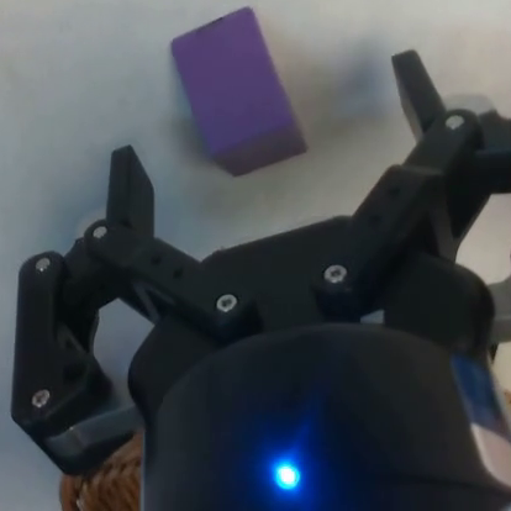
- Before the grasp: does the block at 238,89 fit within a 7cm grip aperture?
- Yes.
- What is the depth value of the block at 238,89?
- 23.5cm.
- The block at 238,89: how long?
- 5.3cm.
